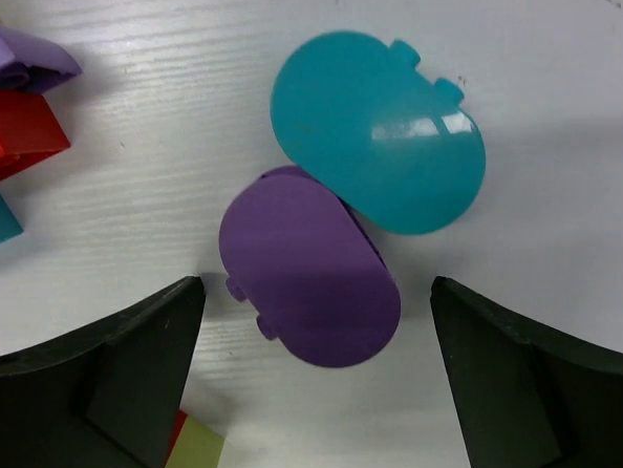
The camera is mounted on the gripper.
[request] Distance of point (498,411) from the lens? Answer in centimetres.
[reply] Roughly 9.3 cm
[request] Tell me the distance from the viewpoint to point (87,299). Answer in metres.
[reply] Roughly 0.153 m
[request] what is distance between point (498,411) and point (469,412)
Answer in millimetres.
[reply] Roughly 21 mm
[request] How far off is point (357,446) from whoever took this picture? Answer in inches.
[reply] Roughly 6.7 in
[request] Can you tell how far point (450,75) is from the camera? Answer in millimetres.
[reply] Roughly 134 mm
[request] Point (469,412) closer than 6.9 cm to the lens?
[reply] No
